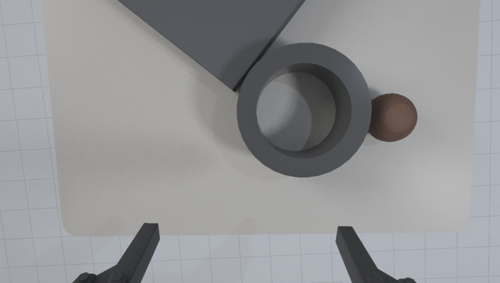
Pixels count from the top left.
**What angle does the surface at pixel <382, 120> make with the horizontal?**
37°

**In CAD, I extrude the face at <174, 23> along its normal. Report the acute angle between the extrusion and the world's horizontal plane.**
90°

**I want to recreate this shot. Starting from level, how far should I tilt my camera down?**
84°

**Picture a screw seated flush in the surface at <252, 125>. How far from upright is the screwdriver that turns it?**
0°

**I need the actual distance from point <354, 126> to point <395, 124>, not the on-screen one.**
4 cm

